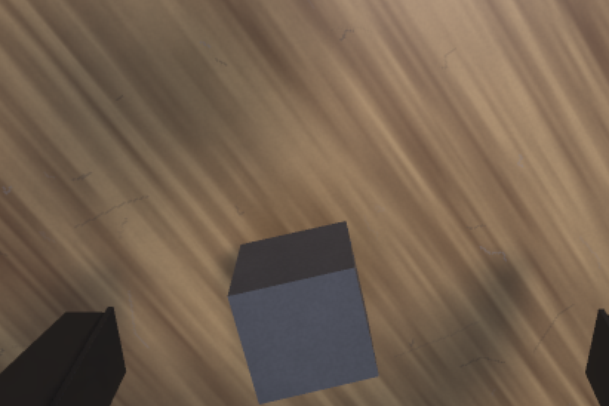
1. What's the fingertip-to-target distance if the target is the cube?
About 1.3cm straight-line.
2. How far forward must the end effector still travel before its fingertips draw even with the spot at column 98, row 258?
2.9cm.
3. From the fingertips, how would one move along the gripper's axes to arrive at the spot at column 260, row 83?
Move 2.1cm left, 3.7cm up and 3.8cm forward.
